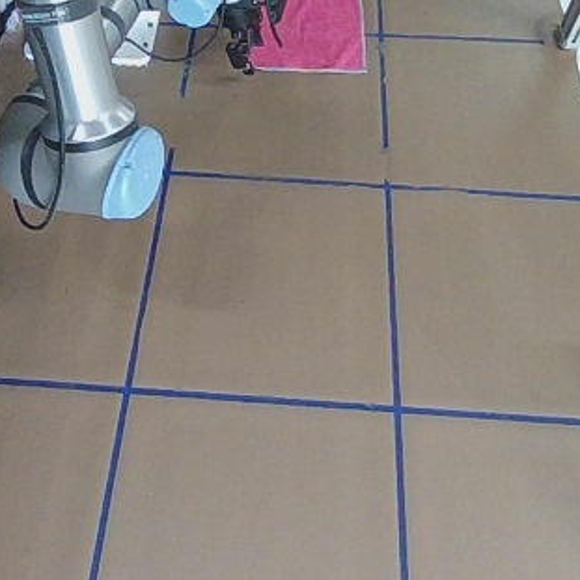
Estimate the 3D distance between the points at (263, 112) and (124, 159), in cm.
57.0
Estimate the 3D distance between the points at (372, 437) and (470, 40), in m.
0.88
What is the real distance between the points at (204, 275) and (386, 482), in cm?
41.9
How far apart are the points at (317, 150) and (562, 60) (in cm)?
56.5
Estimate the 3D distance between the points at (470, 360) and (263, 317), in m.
0.32
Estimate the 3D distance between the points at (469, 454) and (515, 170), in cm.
53.6
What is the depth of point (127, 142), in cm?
81.1
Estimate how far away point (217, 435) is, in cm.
98.3
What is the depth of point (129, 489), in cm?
94.1
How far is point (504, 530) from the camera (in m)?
0.91
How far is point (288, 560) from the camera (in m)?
0.89
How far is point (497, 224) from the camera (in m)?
1.19
